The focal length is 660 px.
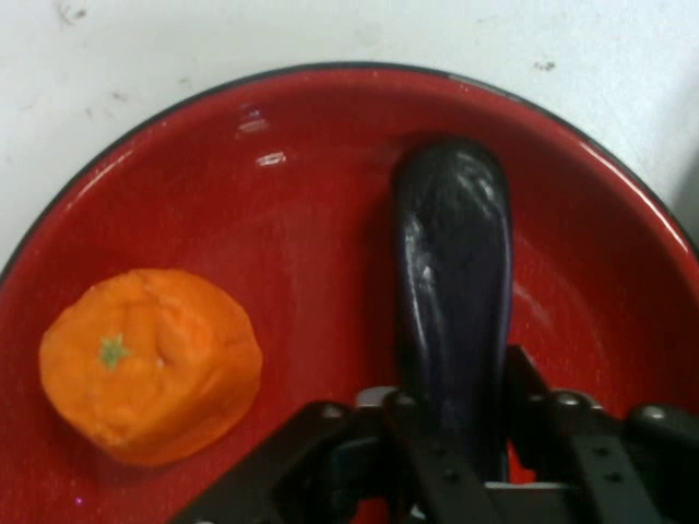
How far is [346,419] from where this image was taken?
5.19 inches

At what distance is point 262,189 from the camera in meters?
0.24

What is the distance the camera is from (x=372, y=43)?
0.24m

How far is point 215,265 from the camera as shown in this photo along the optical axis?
23.6 cm

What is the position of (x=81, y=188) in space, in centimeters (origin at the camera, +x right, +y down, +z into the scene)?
(-8.8, -2.4, 21.8)

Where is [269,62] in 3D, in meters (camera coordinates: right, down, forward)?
(-0.030, -0.074, 0.247)

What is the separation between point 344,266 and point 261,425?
0.06m

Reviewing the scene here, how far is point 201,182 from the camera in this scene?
0.23 m

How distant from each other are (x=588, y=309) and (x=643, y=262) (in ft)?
0.08

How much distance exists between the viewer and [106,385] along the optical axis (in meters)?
0.19

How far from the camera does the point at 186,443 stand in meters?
0.21

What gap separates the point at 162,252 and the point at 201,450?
0.229ft

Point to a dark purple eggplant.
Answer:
[453,285]

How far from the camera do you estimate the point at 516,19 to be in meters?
0.24

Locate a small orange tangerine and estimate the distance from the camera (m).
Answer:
[151,365], 0.195 m

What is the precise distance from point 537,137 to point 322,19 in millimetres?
94
